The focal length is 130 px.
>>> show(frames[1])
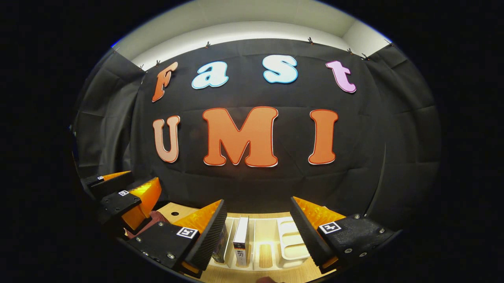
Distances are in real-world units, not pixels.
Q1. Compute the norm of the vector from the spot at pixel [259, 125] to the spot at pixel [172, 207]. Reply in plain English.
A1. The spot at pixel [259, 125] and the spot at pixel [172, 207] are 87.0 cm apart.

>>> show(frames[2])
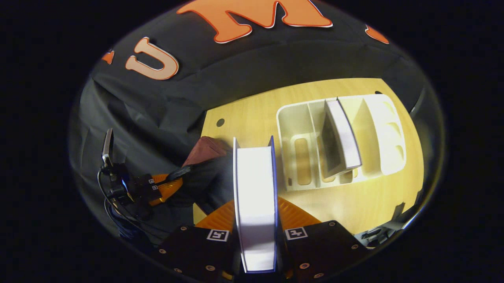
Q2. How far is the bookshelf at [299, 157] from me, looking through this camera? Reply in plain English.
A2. Along the camera's viewing axis, the bookshelf at [299, 157] is 42.5 cm out.

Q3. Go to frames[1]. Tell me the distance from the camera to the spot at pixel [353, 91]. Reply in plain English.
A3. From where the picture was taken, the spot at pixel [353, 91] is about 49.8 cm away.

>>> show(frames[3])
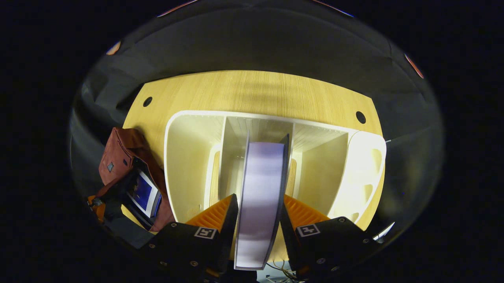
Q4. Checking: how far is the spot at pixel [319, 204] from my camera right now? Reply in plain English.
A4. The distance from the camera to the spot at pixel [319, 204] is 17.3 cm.

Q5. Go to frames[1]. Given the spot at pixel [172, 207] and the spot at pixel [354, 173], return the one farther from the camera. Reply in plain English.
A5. Of the spot at pixel [172, 207] and the spot at pixel [354, 173], the camera is farther from the spot at pixel [172, 207].

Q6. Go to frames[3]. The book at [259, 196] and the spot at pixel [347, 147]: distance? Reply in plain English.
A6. The real-world distance between the book at [259, 196] and the spot at pixel [347, 147] is approximately 14.0 cm.

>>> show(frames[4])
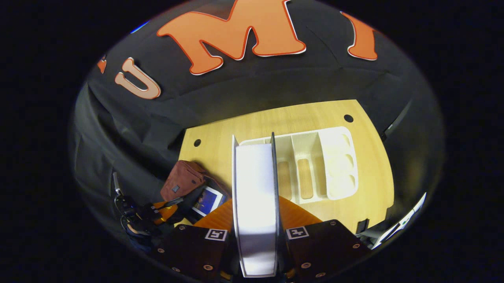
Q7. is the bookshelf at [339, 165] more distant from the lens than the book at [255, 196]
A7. yes

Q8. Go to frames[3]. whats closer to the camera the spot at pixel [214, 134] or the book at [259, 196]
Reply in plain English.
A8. For the spot at pixel [214, 134] versus the book at [259, 196], closer to the camera is the book at [259, 196].

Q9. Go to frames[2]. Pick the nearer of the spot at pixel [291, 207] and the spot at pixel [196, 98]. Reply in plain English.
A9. Depth-wise, of the spot at pixel [291, 207] and the spot at pixel [196, 98], the nearer is the spot at pixel [291, 207].

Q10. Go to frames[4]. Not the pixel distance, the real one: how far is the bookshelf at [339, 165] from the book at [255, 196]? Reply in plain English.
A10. The bookshelf at [339, 165] and the book at [255, 196] sit about 30.8 cm from each other.

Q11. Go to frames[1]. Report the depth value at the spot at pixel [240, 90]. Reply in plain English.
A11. The photo places the spot at pixel [240, 90] at a depth of 56.1 cm.

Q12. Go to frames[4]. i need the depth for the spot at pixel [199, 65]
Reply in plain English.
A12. From where the picture was taken, the spot at pixel [199, 65] is about 29.3 cm away.

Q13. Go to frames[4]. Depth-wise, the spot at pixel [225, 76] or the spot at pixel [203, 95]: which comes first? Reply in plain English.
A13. Between the spot at pixel [225, 76] and the spot at pixel [203, 95], the one more in the foreground is the spot at pixel [225, 76].

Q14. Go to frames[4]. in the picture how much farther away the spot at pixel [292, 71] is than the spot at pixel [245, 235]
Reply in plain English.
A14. From the viewpoint, the spot at pixel [292, 71] is farther than the spot at pixel [245, 235] by approximately 25.7 cm.

